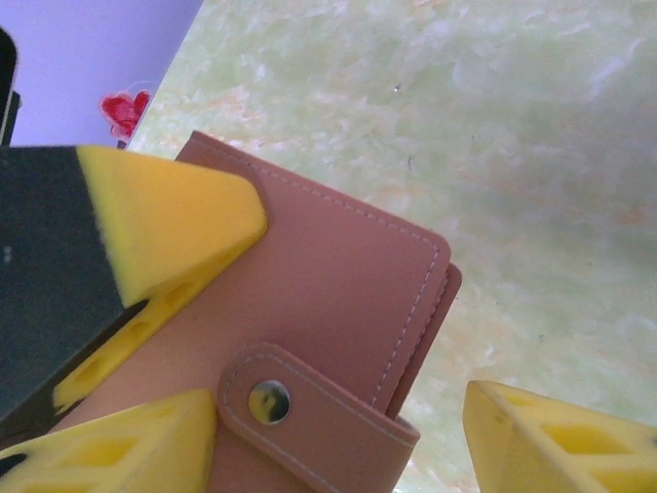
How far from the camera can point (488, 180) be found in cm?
25.2

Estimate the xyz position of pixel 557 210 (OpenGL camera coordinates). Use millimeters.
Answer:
(132, 22, -230)

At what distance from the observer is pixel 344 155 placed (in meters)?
0.305

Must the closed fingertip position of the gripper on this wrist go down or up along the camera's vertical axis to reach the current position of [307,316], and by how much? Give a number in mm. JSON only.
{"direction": "up", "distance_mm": 22}

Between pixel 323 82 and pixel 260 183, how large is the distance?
0.871 feet

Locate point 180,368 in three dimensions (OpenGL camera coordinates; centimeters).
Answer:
(-3.3, -2.6, -8.6)

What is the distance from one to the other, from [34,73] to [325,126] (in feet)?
1.072

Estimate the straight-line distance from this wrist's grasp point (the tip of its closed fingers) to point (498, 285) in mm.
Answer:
174

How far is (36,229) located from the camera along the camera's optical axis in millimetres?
62

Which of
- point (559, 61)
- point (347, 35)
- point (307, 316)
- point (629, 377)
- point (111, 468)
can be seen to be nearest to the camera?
point (111, 468)

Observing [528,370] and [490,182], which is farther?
[490,182]

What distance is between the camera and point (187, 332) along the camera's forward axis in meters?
0.087

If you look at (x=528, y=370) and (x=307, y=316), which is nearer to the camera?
(x=307, y=316)

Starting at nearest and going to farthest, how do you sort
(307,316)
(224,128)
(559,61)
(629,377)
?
(307,316), (629,377), (559,61), (224,128)

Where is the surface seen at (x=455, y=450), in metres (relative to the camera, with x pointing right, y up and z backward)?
(0.071, -0.116, -0.227)

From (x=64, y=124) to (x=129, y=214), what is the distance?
1.591ft

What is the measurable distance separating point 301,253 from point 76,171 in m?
0.044

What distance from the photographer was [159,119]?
41.9cm

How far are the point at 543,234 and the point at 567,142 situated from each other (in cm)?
5.8

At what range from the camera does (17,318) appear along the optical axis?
6.1 centimetres

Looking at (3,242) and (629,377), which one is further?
(629,377)

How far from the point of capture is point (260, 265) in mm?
88

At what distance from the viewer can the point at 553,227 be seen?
0.229 m

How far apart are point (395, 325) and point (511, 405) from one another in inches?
1.06

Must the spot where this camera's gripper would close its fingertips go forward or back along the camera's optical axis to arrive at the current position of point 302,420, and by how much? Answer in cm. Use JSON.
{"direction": "back", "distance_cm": 1.8}

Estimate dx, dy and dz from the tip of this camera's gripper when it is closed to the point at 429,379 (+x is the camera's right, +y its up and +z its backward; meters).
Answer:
(0.058, -0.044, -0.149)

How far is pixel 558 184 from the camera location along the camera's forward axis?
0.233 meters
